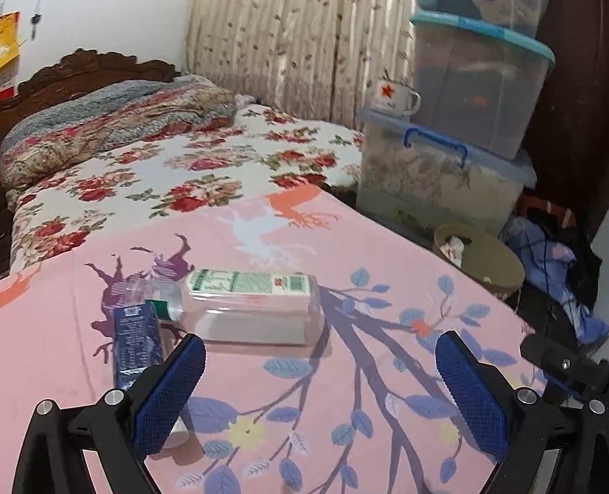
Query: Tell me if the point at (x=273, y=380) is nearer to the camera than 20 inches. True or false?
Result: true
Query: Which is farther out, the point at (x=264, y=442) or the point at (x=547, y=258)?
Result: the point at (x=547, y=258)
Query: distance camera the point at (x=322, y=118)
Result: roughly 58.5 inches
Query: Is the point at (x=90, y=167) out past 80 inches from the camera? True or false?
Result: false
Query: From the camera's viewpoint, is the point at (x=314, y=489) closer in than the point at (x=369, y=140)? True or false?
Result: true
Query: Can you estimate how far the point at (x=264, y=442) is from the point at (x=322, y=118)?
Result: roughly 61.4 inches
